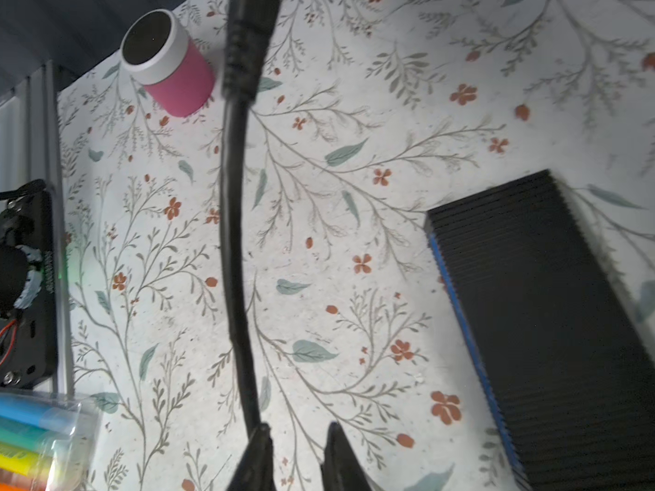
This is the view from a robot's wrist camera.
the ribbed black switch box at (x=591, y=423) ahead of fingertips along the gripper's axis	2.9 centimetres
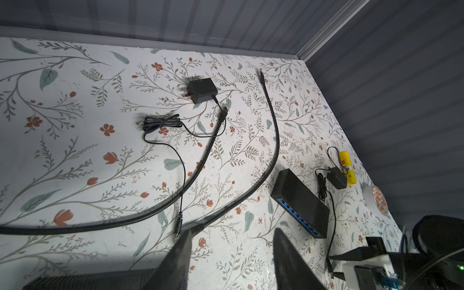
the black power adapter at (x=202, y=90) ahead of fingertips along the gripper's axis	26.2 centimetres
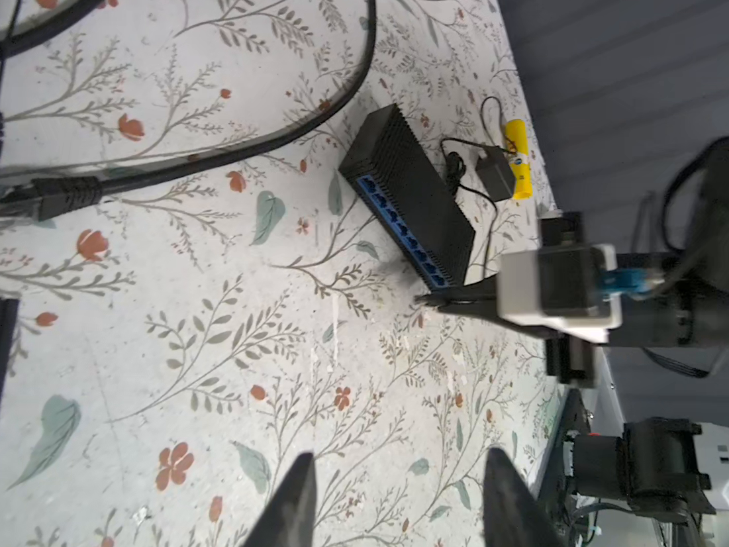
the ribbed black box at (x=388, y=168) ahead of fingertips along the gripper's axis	23.8 centimetres
